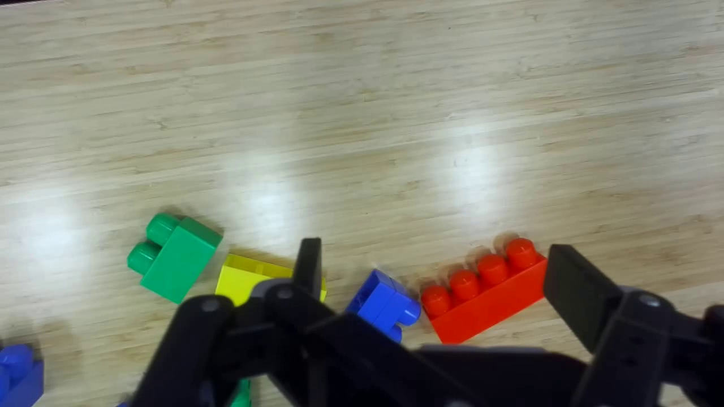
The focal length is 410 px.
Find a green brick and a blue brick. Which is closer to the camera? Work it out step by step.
Green brick: pixel (184, 257), depth ~ 35.2 cm
Blue brick: pixel (380, 303), depth ~ 39.4 cm
Depths: 35.2 < 39.4
Closer to the camera: green brick
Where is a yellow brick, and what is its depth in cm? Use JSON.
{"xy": [244, 279], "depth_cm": 36.5}
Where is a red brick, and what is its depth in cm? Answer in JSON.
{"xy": [491, 303], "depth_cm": 40.4}
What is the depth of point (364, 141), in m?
0.381
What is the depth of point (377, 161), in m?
0.387
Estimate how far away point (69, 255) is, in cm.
37.0
